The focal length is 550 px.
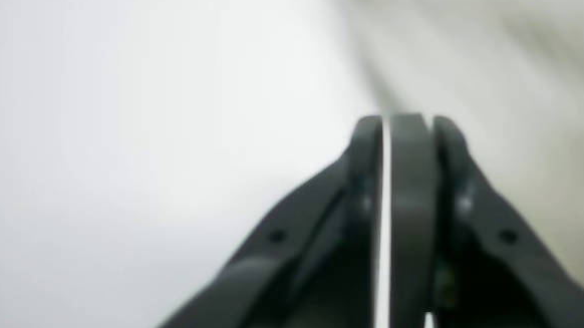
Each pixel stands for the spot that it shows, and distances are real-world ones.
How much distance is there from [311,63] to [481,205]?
158 millimetres

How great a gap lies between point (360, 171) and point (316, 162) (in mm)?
124

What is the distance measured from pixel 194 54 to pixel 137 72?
33mm

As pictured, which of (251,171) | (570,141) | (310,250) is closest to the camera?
(310,250)

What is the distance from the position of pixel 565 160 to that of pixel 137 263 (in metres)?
0.183

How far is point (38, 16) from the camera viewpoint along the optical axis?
33.2cm

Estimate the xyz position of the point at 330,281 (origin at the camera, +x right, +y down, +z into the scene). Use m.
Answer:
(0.007, 0.019, 0.088)

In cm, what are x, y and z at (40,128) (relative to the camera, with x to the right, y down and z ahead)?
(-12.3, -1.7, 30.7)

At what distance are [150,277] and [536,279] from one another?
0.670ft

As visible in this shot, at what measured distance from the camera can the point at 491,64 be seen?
7.63 inches

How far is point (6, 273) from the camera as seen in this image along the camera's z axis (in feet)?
0.950

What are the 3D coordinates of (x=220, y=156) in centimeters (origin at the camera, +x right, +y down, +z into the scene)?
(-2.9, -0.3, 24.7)

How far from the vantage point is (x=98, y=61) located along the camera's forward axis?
300 mm

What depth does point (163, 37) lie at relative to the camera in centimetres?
28.2

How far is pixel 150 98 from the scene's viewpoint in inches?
10.89

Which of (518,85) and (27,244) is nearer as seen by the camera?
(518,85)

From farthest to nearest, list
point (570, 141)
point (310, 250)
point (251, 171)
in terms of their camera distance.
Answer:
point (251, 171) → point (570, 141) → point (310, 250)

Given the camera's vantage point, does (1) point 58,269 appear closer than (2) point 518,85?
No

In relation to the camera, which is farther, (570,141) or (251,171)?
(251,171)

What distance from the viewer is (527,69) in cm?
18.6

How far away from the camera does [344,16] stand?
0.233 metres

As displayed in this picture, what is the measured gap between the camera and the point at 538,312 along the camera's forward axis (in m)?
0.065

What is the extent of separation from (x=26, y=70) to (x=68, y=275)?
0.120m
